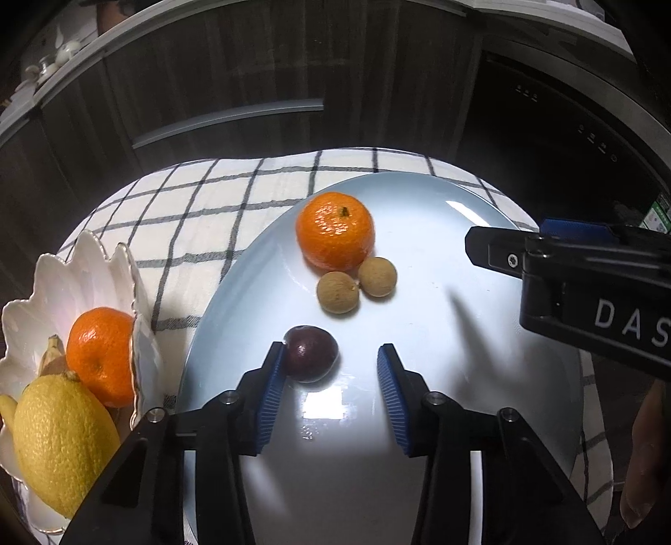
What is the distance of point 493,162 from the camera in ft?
1.61

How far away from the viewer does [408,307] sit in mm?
151

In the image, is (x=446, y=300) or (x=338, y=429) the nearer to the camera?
(x=338, y=429)

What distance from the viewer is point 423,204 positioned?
19.1 centimetres

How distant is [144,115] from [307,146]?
507 millimetres

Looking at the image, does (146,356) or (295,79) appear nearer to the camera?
(146,356)

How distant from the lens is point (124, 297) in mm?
119

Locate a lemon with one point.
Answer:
[58,444]

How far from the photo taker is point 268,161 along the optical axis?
251mm

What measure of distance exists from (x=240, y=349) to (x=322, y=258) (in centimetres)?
6.7

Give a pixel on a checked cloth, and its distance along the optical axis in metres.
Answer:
(201, 209), 0.209 metres

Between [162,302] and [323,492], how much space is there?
159 mm

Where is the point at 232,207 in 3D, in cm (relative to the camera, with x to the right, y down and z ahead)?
(-8.8, -6.9, 20.9)

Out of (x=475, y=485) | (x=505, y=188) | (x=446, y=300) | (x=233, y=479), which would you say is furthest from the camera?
(x=505, y=188)

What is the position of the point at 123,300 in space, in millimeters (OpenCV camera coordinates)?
(-131, 9, 122)

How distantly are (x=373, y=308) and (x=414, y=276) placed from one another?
0.04 m

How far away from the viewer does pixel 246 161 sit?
0.835 ft

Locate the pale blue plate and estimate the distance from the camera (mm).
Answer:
(482,218), 176 mm

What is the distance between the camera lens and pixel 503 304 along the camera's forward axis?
148mm

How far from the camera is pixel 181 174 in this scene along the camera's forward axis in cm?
25.1
